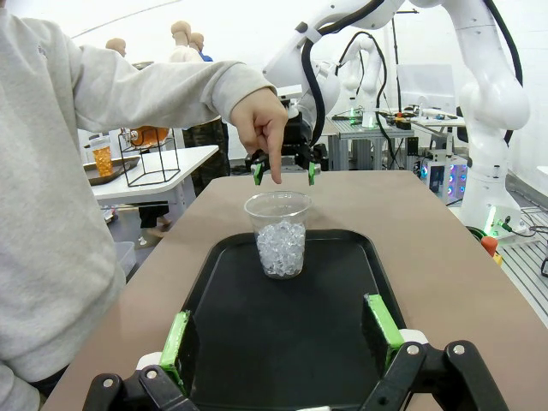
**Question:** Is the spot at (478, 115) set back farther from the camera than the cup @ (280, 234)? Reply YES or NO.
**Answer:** YES.

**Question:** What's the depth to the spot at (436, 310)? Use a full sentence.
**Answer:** In this image, the depth of the spot at (436, 310) is roughly 34.8 centimeters.

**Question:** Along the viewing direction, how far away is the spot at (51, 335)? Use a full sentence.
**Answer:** As far as I can tell, the spot at (51, 335) is 31.1 centimeters from the camera.

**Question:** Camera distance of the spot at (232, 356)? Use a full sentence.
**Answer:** Relative to the camera, the spot at (232, 356) sits at a depth of 31.6 centimeters.

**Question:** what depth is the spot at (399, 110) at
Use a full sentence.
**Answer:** Along the camera's viewing axis, the spot at (399, 110) is 268.4 centimeters out.

